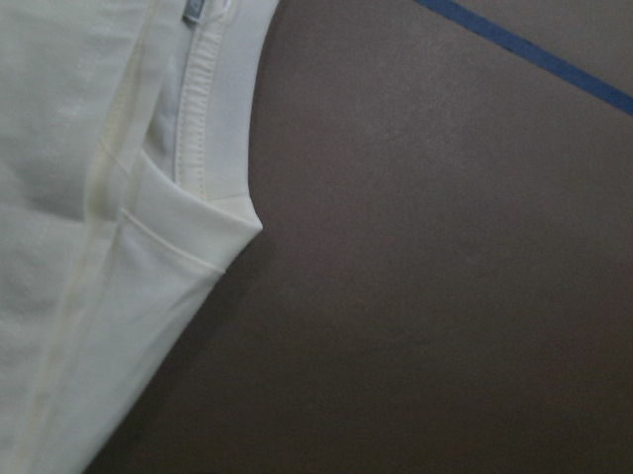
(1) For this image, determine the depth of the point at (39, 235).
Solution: 16.4 cm
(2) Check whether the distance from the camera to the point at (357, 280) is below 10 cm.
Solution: no
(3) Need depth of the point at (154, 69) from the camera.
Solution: 18.1 cm
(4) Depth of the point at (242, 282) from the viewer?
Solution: 17.8 cm
